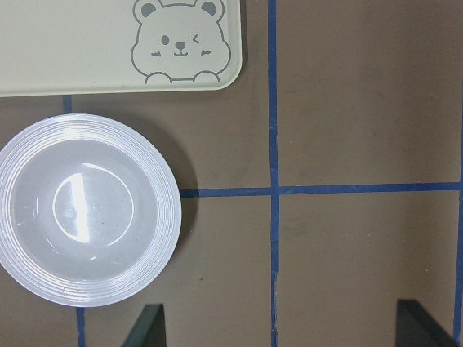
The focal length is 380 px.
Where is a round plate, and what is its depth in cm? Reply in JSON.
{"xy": [83, 206], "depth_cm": 45.1}
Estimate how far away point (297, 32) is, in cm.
44.4
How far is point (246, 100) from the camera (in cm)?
45.1
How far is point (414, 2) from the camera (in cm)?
44.6
